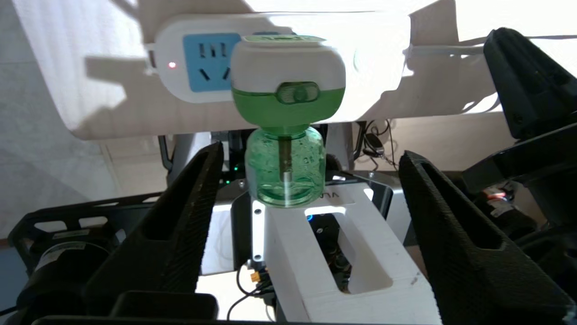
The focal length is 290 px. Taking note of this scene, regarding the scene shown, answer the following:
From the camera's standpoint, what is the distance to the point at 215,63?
0.619 ft

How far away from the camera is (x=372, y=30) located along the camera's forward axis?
0.667 ft

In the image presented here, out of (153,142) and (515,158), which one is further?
(153,142)

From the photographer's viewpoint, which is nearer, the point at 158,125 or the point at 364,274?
the point at 158,125

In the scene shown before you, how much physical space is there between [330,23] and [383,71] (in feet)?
0.179

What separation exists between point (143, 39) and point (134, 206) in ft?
0.870

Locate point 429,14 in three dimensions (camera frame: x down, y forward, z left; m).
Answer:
(-0.123, 0.234, -0.111)

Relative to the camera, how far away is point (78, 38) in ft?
0.619

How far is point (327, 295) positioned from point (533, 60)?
259 mm

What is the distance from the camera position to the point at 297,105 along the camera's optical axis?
4.93 inches

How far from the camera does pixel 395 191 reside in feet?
1.541

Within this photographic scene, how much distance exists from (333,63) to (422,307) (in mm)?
267

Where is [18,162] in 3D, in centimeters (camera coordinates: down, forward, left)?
(-2.1, 102.1, 94.3)

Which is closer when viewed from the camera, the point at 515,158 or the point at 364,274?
the point at 515,158

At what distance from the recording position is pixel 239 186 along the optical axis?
1.424 feet

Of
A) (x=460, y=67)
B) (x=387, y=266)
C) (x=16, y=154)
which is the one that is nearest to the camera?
(x=460, y=67)

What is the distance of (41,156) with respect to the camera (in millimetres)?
1023

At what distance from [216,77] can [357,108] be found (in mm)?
133

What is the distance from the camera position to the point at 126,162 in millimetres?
1091

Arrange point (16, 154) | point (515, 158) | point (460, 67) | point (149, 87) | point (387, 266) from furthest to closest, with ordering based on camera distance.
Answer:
1. point (16, 154)
2. point (387, 266)
3. point (460, 67)
4. point (149, 87)
5. point (515, 158)

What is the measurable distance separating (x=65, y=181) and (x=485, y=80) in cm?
130.4

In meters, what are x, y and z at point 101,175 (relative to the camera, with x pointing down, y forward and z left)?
(0.027, 1.099, 0.705)

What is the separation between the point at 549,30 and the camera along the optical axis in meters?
0.266
